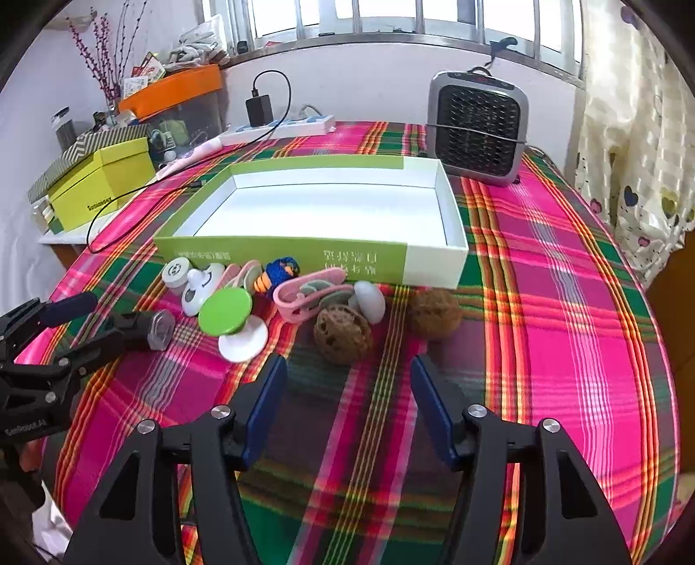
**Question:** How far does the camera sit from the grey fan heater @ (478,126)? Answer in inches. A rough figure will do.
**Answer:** Its depth is about 9 inches.

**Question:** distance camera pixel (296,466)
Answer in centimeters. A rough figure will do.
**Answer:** About 11 centimeters from the camera.

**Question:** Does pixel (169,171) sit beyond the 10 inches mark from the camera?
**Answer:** yes

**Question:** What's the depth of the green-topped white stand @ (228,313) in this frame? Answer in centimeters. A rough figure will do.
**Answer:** That's 13 centimeters.

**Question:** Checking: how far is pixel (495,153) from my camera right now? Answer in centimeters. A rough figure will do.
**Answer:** Approximately 23 centimeters.

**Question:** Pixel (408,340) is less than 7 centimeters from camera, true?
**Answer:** no

